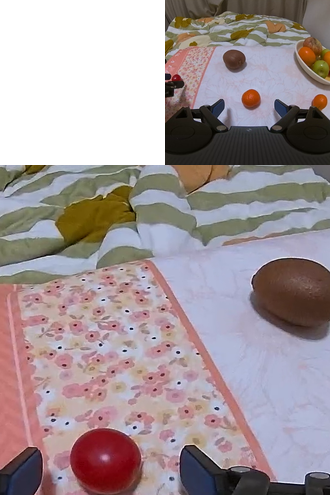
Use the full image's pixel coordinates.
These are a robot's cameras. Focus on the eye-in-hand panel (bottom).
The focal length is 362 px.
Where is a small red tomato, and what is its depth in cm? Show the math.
Position in the image: (106, 460)
Edge pixels: (69, 462), (142, 462)
Apparent size = 142 − 69 = 73 px
Real size ≈ 3.4 cm
Distance = focal length × real size ÷ apparent size = 362 × 3.4 ÷ 73 = 16.9 cm
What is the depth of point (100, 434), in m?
0.164
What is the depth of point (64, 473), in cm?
17.7
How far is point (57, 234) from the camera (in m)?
0.623
